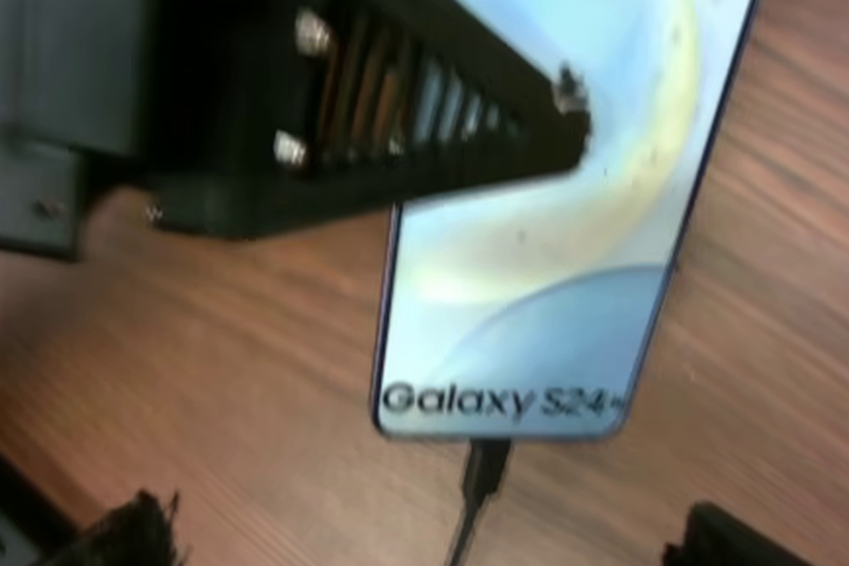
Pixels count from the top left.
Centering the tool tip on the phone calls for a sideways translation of 0.022 metres to the right.
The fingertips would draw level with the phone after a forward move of 0.076 metres.
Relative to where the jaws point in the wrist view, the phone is 0.014 metres up.
